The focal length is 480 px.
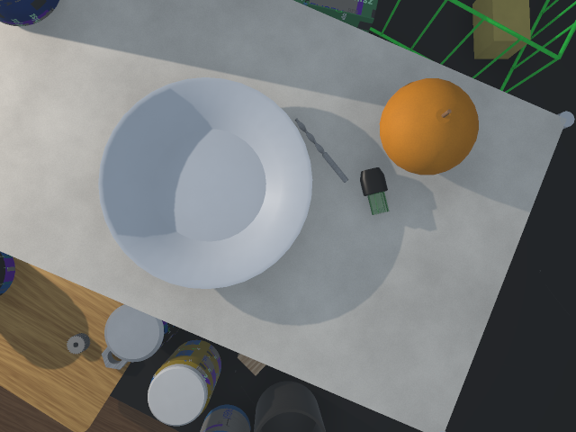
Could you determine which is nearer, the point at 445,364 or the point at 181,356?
the point at 445,364

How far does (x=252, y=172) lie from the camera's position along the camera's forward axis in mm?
351

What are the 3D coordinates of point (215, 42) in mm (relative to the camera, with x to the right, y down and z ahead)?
(-54, -130, 360)

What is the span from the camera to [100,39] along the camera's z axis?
357 millimetres

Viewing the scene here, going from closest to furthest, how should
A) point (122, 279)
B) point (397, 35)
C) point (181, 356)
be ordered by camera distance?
point (122, 279)
point (181, 356)
point (397, 35)

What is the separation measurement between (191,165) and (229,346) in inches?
5.31

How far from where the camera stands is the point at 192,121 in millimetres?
348

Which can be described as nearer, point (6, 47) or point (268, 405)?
point (6, 47)

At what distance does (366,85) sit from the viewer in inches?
14.26

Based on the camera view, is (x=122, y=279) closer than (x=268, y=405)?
Yes

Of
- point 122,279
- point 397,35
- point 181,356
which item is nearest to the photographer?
point 122,279

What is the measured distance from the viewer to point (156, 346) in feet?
1.751

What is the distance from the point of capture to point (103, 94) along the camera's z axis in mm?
355

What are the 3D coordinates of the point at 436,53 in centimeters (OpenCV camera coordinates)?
(21.5, -23.5, 69.3)

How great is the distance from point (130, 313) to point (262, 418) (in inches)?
7.62

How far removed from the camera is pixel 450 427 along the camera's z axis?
0.661m

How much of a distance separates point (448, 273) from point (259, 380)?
0.384 metres

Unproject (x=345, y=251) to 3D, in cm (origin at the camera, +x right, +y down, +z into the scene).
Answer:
(4.2, 2.6, 35.4)

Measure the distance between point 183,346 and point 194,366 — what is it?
0.085 meters

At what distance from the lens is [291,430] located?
649 millimetres

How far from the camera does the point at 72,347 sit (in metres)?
0.630

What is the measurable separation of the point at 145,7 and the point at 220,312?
0.234m

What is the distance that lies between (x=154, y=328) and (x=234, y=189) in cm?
25.9
